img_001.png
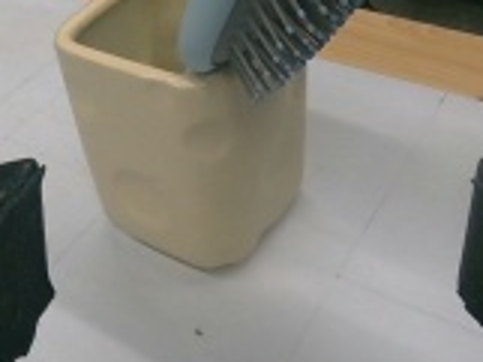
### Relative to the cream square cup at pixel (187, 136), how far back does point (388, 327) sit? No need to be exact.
about 4 cm

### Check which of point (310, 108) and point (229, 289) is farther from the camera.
point (310, 108)

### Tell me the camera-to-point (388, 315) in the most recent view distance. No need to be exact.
about 27 cm

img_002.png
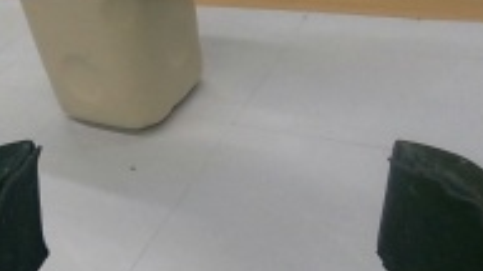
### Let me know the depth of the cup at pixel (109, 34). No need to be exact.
about 28 cm

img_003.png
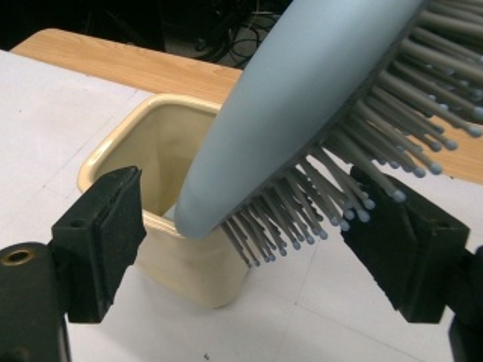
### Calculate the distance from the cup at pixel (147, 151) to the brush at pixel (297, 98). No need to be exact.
about 15 cm

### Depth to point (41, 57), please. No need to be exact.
about 45 cm

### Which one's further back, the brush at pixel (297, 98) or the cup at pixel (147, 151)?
the cup

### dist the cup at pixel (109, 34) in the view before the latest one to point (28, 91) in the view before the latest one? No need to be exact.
about 14 cm

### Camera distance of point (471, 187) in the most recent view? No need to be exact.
about 27 cm

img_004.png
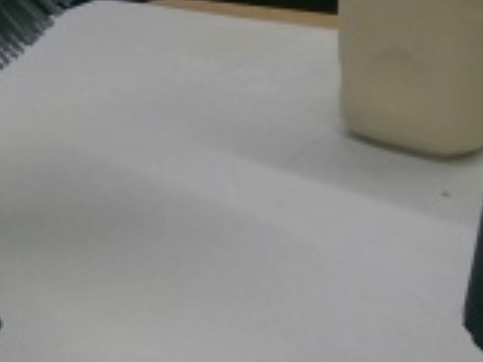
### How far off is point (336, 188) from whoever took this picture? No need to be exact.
about 33 cm

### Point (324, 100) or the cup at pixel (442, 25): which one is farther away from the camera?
point (324, 100)

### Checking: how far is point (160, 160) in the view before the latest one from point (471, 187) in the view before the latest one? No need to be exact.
about 24 cm

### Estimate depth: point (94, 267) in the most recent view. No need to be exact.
about 28 cm

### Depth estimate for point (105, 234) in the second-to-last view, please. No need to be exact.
about 7 cm

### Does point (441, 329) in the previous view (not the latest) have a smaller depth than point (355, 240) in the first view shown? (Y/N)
Y

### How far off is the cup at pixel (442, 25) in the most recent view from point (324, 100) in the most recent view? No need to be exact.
about 12 cm

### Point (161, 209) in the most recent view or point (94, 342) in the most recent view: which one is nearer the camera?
point (94, 342) in the most recent view

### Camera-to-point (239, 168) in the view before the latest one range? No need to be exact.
about 7 cm

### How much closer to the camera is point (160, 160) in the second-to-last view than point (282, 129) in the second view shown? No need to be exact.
11 cm

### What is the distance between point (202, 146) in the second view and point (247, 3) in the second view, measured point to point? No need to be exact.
about 23 cm

